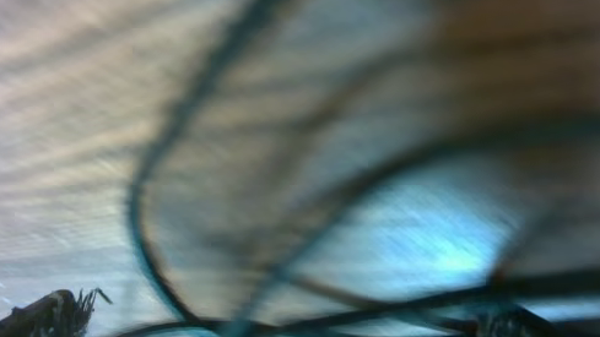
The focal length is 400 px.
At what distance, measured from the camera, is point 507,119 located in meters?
0.077

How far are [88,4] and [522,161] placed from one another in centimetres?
10.2

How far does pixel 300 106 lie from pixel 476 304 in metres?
0.065

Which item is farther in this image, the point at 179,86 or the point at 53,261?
the point at 53,261

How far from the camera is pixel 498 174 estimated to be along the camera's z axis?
8.2 centimetres

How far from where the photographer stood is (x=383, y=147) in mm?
87

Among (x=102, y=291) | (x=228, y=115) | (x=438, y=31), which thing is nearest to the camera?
(x=438, y=31)

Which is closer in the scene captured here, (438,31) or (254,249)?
(438,31)

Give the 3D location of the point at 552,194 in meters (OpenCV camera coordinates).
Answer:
(0.051, 0.005, 0.081)

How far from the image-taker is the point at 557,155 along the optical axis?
77mm

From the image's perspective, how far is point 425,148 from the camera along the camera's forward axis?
0.277 ft

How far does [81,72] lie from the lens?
10.3 centimetres

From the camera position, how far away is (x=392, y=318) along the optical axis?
110 mm

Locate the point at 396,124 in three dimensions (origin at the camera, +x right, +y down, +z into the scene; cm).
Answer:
(2.0, -0.9, 8.4)

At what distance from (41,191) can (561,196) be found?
0.150 metres

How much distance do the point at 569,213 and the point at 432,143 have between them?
31 mm

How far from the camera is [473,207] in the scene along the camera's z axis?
88mm

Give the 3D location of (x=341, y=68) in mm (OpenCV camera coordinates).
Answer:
(8, -21, 82)

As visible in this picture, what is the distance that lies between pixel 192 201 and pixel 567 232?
91 mm

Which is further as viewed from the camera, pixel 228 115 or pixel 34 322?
pixel 228 115

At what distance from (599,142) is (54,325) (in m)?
0.112

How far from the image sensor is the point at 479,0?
0.227 ft

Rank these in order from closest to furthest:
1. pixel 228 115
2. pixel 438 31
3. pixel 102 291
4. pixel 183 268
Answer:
pixel 438 31 < pixel 228 115 < pixel 183 268 < pixel 102 291
